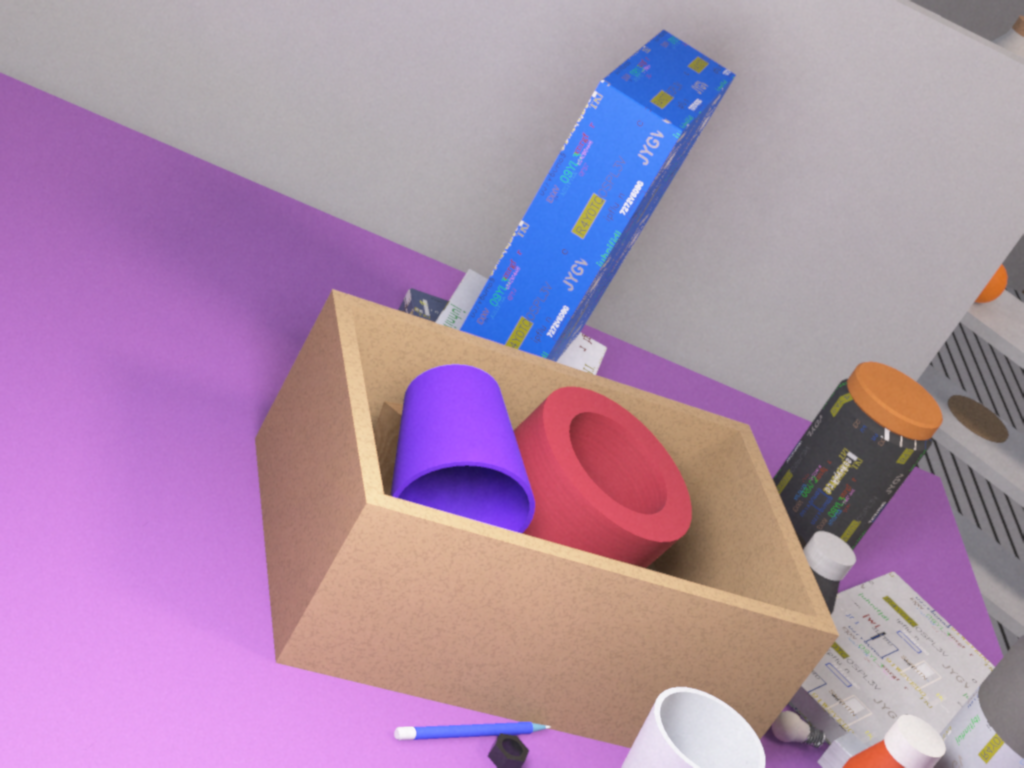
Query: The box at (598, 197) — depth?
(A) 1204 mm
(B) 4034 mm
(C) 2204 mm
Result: (A) 1204 mm
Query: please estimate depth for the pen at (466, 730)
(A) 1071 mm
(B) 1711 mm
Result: (A) 1071 mm
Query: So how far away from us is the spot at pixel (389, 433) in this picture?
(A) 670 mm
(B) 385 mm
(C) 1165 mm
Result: (C) 1165 mm
